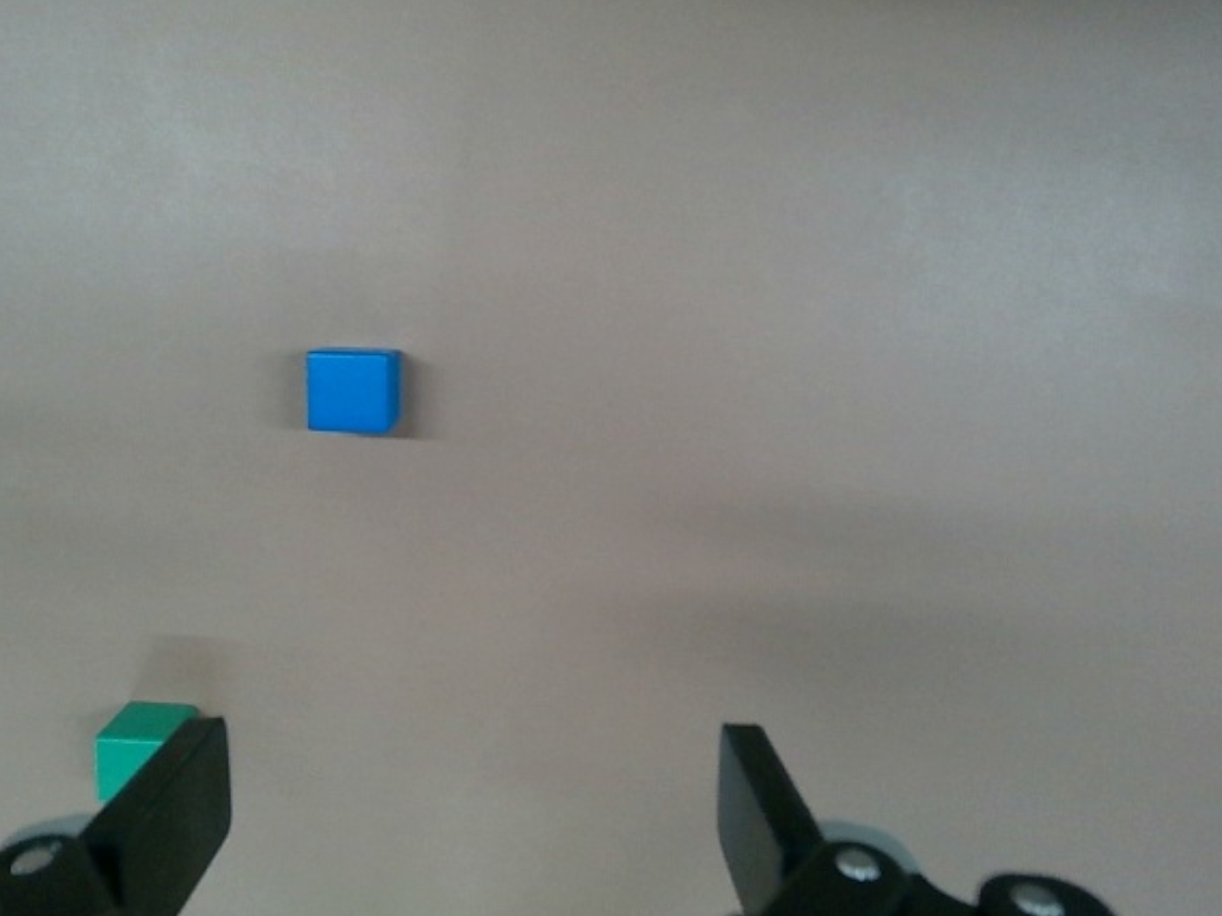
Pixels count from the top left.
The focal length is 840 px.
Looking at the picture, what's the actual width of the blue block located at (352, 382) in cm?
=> 6 cm
